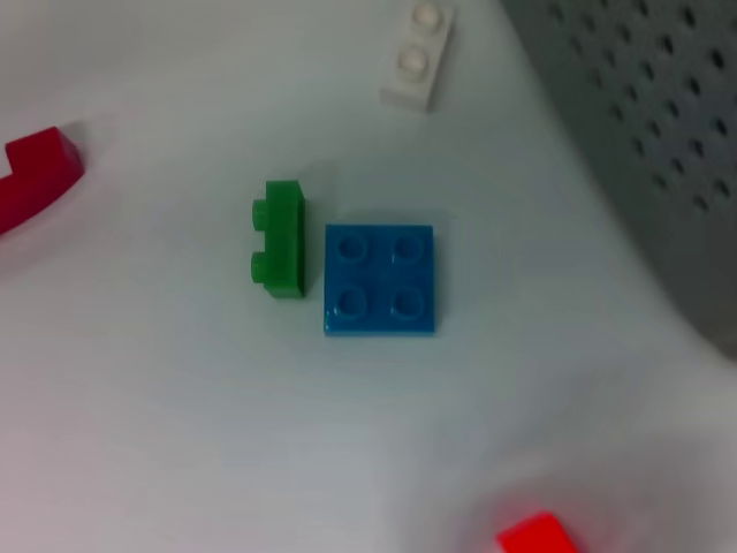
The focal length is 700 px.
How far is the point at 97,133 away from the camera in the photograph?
222mm

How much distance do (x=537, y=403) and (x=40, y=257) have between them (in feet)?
0.505

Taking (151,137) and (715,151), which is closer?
(715,151)

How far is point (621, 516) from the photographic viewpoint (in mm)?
194

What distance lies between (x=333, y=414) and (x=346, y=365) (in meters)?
0.014

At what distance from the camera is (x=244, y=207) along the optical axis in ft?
0.707

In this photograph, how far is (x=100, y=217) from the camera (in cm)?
21.5

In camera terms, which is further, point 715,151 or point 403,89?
point 403,89

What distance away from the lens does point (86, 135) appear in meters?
0.222

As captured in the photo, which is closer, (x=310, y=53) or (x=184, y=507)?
(x=184, y=507)

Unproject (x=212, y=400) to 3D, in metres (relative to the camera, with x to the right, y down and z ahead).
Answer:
(-0.047, 0.035, 0.202)

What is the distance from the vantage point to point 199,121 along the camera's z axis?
0.729ft

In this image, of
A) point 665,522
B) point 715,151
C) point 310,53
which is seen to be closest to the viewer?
point 715,151

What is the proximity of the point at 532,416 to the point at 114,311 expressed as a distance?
0.126 meters

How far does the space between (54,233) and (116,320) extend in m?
0.034

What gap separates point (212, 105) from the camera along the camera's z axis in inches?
8.79

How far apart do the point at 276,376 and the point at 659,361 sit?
0.364 ft

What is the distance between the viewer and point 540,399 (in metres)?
0.201

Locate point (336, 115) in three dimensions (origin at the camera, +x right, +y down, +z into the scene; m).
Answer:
(-0.012, -0.052, 0.222)

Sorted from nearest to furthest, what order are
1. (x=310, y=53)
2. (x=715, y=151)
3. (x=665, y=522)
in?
(x=715, y=151), (x=665, y=522), (x=310, y=53)

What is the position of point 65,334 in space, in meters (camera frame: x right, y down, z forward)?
(-0.091, 0.016, 0.207)

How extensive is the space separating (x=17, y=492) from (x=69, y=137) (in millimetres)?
107

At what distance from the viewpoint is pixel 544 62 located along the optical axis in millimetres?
206
